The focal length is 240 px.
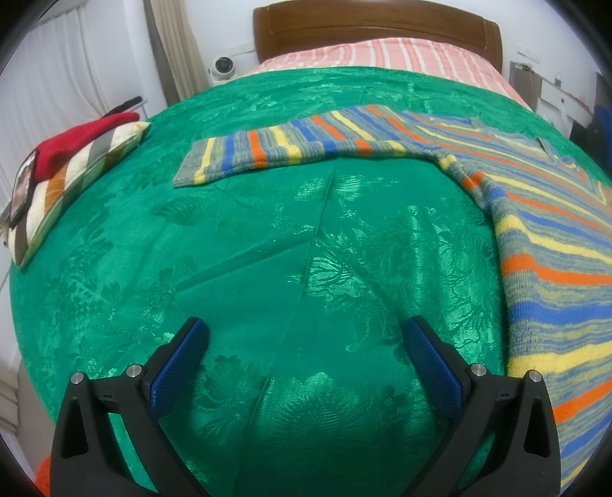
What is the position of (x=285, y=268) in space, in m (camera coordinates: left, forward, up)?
(0.009, 0.114, -0.008)

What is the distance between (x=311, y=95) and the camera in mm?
354

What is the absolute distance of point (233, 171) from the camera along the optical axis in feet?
0.59

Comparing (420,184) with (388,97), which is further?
(388,97)

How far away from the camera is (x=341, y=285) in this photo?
106mm

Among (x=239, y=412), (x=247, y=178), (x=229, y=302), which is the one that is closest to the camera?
(x=239, y=412)

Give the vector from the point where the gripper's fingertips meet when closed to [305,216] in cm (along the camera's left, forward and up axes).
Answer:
(-0.1, 0.6, 5.5)

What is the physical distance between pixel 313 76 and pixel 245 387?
0.74m

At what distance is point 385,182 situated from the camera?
0.15m

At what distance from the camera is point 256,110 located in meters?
0.32

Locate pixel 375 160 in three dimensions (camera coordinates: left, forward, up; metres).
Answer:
(-0.058, 0.173, 0.073)

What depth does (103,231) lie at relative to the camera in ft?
0.52

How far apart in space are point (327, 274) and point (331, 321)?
0.94 inches

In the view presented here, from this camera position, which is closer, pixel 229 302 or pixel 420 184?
pixel 229 302

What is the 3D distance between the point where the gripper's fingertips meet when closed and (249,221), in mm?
62

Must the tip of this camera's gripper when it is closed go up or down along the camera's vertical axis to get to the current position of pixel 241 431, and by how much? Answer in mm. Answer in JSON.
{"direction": "down", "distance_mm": 34}

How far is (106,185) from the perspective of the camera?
0.769 feet

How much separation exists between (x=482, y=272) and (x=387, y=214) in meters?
0.07

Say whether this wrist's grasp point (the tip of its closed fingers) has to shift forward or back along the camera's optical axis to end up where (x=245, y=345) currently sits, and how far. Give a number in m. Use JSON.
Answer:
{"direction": "back", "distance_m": 0.039}

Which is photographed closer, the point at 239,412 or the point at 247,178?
the point at 239,412

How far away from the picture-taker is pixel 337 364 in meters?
0.08

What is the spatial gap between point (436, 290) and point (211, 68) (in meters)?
2.15

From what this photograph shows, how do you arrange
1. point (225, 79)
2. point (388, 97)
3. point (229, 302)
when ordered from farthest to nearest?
point (225, 79) > point (388, 97) > point (229, 302)

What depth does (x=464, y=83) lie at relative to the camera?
591 millimetres

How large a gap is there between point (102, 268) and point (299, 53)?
5.514 feet

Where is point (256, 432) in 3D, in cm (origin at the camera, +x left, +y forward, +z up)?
(1.8, 6.8, -6.9)

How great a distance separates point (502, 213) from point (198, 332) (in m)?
0.18
